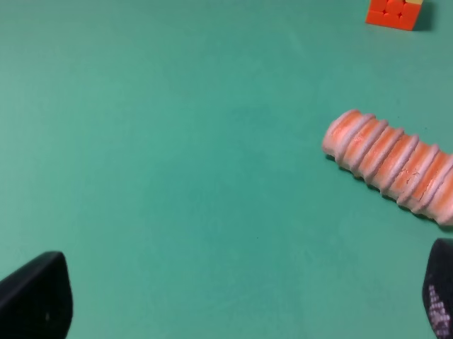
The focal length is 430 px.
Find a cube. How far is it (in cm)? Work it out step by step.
Location: (396, 13)
Opposite edges: (367, 15), (418, 15)
Size in pixels = 418 − 367 = 51 px
True size ≈ 5.7 cm
Distance from the camera = focal length × true size ÷ size in pixels = 430 × 5.7 ÷ 51 = 48.1 cm
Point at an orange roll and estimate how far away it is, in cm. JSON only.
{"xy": [393, 164], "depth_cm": 36.9}
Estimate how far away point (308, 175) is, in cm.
40.6
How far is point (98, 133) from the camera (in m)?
0.435
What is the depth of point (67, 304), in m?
0.097
